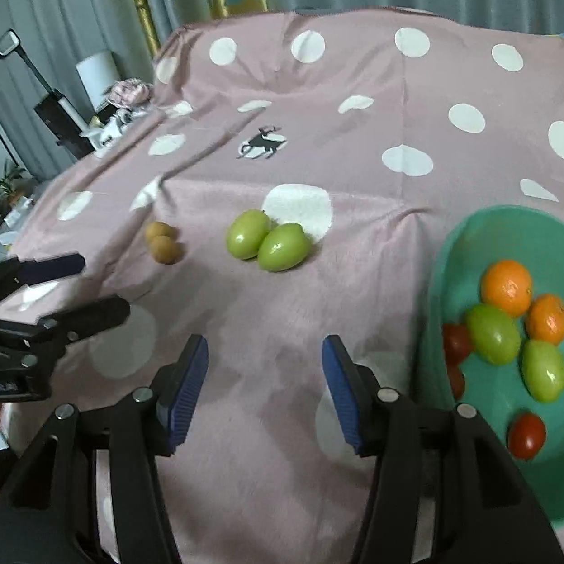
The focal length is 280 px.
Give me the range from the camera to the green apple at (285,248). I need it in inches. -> 8.4
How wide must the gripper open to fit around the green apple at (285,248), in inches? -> 1.7
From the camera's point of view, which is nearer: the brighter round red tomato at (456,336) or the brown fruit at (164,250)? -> brighter round red tomato
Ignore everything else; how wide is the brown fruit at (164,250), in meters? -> 0.032
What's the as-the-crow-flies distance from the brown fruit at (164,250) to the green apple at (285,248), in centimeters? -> 11.5
